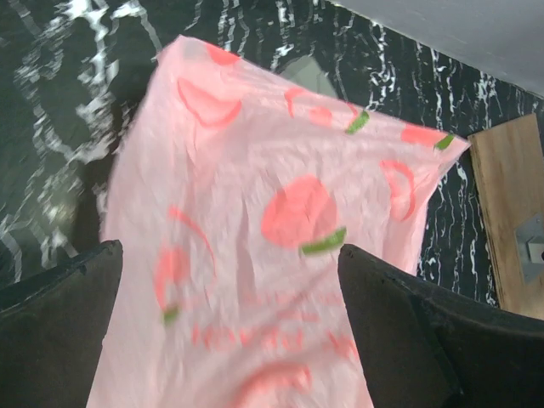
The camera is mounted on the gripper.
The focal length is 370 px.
Operator: Guess how far the spot at (321, 197) is from the lens. [centimetres] Digits only.
Robot: 32.3
Operator: which is deeper the spot at (247, 384) or the spot at (250, 41)
Robot: spot at (250, 41)
Operator: Length of the straight line joining the spot at (250, 41) and the spot at (268, 27) (centimetres)? Digits only.
Robot: 2.9
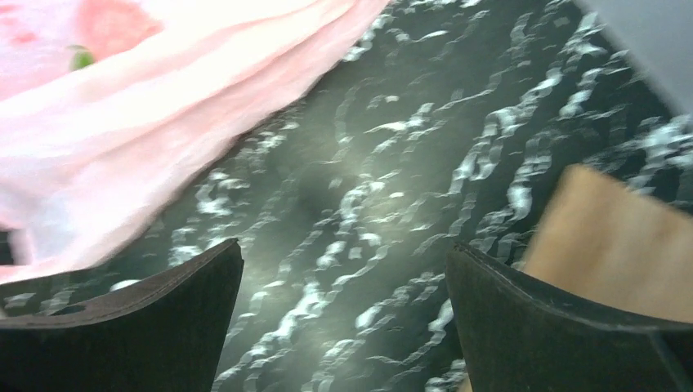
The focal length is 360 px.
Operator: Guess how far the spot at (343, 34) is from the lens. [centimetres] Digits only.
Robot: 31.5
Operator: Length of the straight line joining the spot at (611, 318) and the spot at (453, 23) (centimetres)? Digits only.
Robot: 32.9
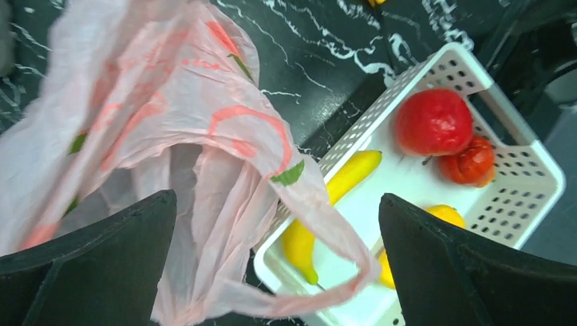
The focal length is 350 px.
Operator: Guess how far the spot at (450, 25) is from the lens. [centimetres] Digits only.
Robot: 43.7
Operator: Length of the straight line joining the spot at (208, 157) and the spot at (29, 258) (centimetres)? Digits only.
Robot: 22.0
